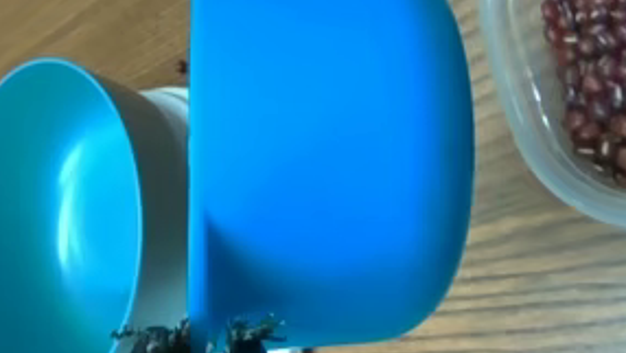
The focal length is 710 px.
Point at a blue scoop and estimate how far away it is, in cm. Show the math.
Location: (329, 143)
Edge pixels: (191, 133), (473, 139)
Size in pixels = sqrt((473 - 191)^2 + (139 - 133)^2) = 282 px
Real size ≈ 4.1 cm
Distance from the camera = focal length * real size / size in pixels = 710 * 4.1 / 282 = 10.3 cm
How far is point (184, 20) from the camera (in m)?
0.435
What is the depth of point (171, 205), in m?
0.309
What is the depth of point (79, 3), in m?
0.513
